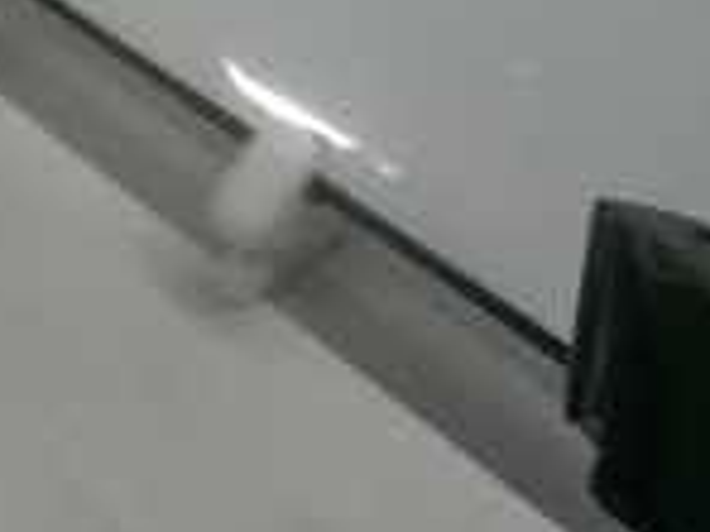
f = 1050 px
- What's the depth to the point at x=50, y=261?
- 195 mm
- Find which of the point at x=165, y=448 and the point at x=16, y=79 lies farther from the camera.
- the point at x=16, y=79
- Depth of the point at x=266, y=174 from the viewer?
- 179 mm
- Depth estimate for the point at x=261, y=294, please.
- 199 mm
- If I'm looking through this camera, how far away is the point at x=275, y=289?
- 202 mm
